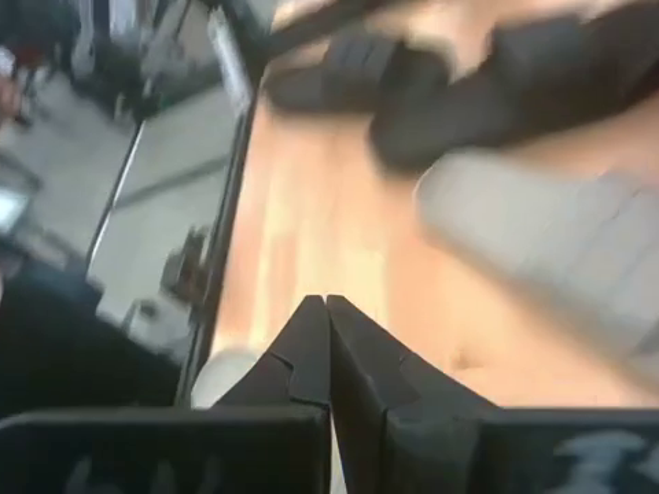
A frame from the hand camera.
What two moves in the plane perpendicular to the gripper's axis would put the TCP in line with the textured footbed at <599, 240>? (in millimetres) 190 to the right, 43 down
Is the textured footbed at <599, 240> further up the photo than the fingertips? yes
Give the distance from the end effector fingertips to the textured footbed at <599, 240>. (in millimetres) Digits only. 261
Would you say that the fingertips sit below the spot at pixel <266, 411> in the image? no
